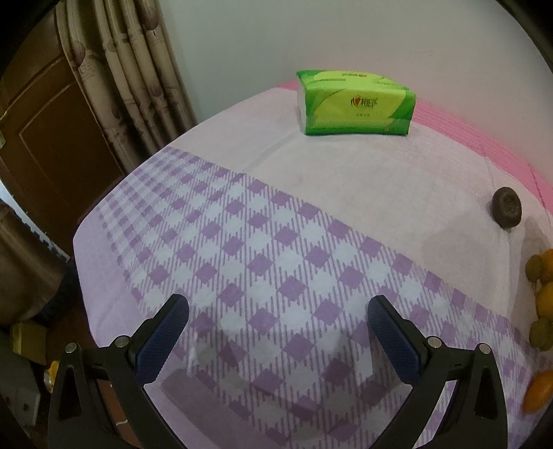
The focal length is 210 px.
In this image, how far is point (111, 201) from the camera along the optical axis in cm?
21.1

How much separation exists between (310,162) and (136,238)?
177 mm

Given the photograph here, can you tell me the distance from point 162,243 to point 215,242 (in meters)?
0.049

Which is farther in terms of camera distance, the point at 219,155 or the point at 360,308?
the point at 219,155

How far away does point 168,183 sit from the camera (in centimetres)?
20.4

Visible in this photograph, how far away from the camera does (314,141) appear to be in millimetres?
212

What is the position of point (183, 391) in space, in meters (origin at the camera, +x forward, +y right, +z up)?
(0.092, -0.056, -0.094)

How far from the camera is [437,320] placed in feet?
0.314

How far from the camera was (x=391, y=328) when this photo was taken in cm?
7.8

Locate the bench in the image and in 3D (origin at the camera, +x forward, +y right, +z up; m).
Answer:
[242, 263], at (0.138, -0.023, -0.019)

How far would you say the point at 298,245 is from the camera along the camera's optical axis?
140 millimetres

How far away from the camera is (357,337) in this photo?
0.334 ft

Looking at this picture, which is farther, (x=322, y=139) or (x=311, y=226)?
(x=322, y=139)

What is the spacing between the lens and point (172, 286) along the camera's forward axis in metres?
0.133

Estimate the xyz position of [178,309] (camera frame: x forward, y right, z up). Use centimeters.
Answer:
(9.4, -5.0, -3.8)

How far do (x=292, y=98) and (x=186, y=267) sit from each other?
0.318 m

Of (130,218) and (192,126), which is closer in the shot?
(130,218)

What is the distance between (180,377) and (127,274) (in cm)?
9.7

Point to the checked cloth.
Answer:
(277, 263)
